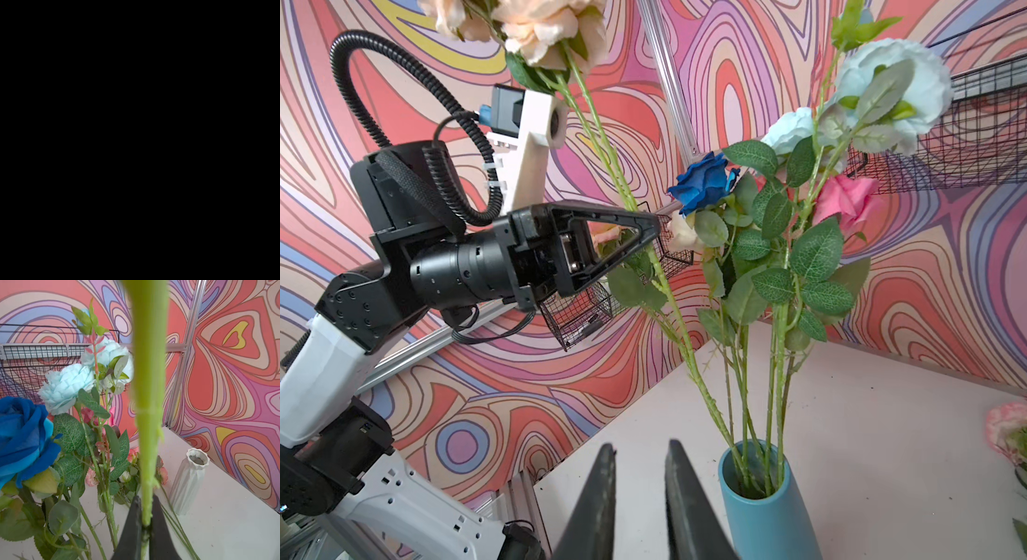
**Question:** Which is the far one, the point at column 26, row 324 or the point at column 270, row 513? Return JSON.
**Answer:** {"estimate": "point at column 270, row 513"}

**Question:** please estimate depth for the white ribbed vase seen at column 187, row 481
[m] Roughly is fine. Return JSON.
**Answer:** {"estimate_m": 0.47}

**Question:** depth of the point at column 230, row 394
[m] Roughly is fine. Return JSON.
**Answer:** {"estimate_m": 0.69}

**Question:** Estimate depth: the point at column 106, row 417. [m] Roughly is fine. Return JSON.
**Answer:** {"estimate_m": 0.17}

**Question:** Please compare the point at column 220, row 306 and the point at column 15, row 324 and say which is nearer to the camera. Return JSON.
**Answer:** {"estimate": "point at column 15, row 324"}

